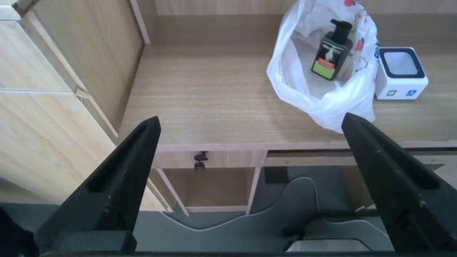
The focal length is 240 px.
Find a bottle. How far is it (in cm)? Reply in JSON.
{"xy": [335, 47], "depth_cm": 51.6}
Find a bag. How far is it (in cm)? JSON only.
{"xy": [325, 98], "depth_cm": 43.0}
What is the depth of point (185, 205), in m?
0.994
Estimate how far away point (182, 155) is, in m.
0.541
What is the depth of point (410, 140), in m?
0.492
